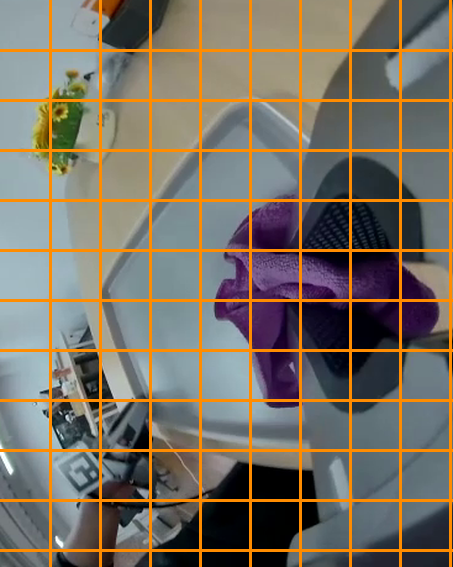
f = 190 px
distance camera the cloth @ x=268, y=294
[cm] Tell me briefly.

Close to 10.2 cm.

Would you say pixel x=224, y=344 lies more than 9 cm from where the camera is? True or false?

true

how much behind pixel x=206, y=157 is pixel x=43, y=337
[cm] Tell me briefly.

Depth difference is 178.5 cm.

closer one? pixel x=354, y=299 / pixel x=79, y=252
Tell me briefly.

Pixel x=354, y=299 is in front.

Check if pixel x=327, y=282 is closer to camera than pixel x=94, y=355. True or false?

true

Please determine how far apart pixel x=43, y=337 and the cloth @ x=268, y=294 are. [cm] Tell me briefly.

341.1 cm

